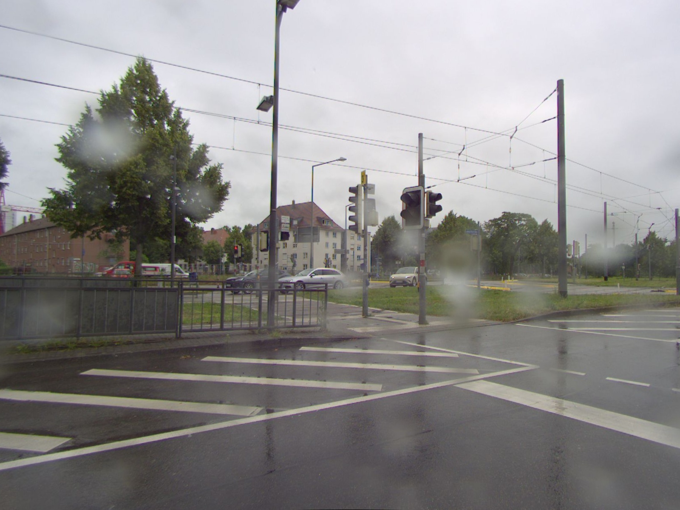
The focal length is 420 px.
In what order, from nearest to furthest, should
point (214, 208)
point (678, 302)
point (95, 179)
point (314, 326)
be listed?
point (314, 326) → point (678, 302) → point (95, 179) → point (214, 208)

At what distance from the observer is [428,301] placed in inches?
612

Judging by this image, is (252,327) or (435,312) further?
(435,312)

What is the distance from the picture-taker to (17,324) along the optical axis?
6.11 meters

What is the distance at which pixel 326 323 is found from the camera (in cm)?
918

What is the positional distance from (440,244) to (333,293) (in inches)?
2336

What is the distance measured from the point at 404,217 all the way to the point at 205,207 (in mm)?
24880

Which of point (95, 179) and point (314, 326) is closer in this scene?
point (314, 326)

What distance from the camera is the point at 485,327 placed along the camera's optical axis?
30.3ft

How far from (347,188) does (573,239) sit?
30397mm

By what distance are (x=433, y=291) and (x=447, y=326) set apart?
41.3 feet

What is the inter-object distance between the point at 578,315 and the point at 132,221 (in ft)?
87.5

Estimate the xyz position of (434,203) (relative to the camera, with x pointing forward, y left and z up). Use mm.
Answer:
(9864, -2245, 1176)

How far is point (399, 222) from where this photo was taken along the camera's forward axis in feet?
32.9

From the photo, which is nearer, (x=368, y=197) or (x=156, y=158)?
(x=368, y=197)

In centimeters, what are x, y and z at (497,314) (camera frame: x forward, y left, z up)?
(1069, -407, -148)

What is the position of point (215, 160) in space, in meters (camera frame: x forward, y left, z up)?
(30.77, 8.99, 6.61)

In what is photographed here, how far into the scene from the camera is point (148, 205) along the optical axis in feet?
89.7

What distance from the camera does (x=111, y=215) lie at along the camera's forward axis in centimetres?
2752

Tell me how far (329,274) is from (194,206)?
11.5 metres

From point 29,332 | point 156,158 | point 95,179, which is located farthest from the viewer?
point 95,179

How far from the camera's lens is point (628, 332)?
8.39m

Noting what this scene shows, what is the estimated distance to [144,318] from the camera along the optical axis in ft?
22.7
